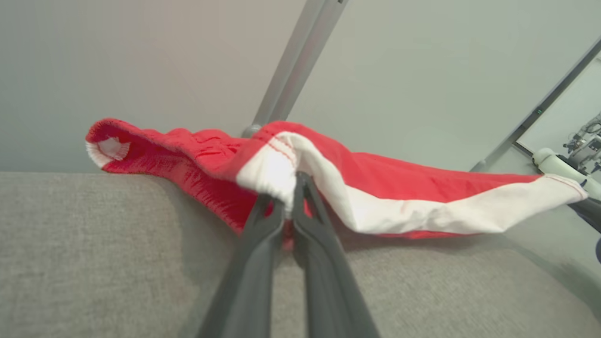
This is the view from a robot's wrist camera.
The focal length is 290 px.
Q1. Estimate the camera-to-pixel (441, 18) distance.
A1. Around 54.8 centimeters

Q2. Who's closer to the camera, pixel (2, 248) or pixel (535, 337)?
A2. Pixel (2, 248)

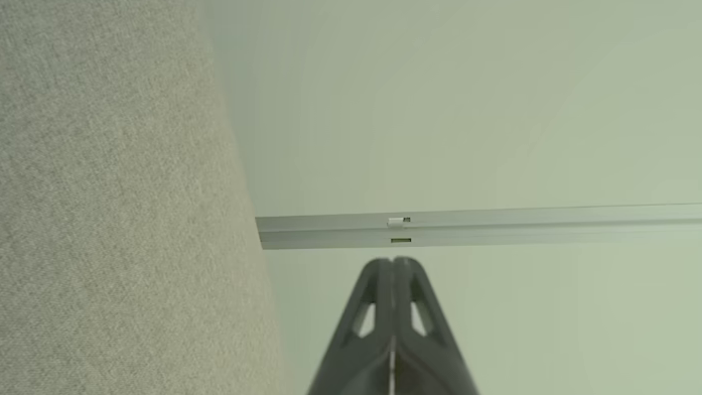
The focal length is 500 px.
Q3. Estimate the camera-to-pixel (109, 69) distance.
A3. Around 24.1 centimeters

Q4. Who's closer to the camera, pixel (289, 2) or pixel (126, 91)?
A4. Pixel (126, 91)

